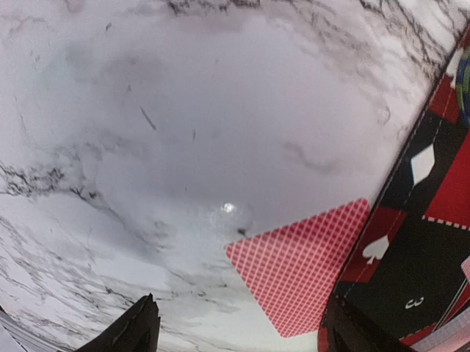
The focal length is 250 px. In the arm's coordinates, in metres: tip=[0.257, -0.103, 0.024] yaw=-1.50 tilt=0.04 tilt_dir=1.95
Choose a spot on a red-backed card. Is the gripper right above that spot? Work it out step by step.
Red-backed card: at (289, 265)
Spot straight below the gripper: (243, 277)
Offset right in the picture ≈ 0.021 m
Offset up in the picture ≈ 0.008 m
Picture right, in the arm's axes = (cos(yaw), sin(yaw)) = (cos(-1.50), sin(-1.50)) = (0.071, -0.997)
Picture up, in the arm's axes = (-sin(yaw), cos(yaw)) = (0.997, 0.071)
Move = offset right × picture right + offset up × picture up = 0.021 × (0.071, -0.997) + 0.008 × (0.997, 0.071) = (0.009, -0.020) m
Goal = tip + move = (0.257, -0.103) + (0.009, -0.020) = (0.266, -0.123) m
Distance to move = √(0.009² + (-0.020)²) = 0.022 m
Lined up (within 0.02 m)? 0.022 ≥ 0.02, so no
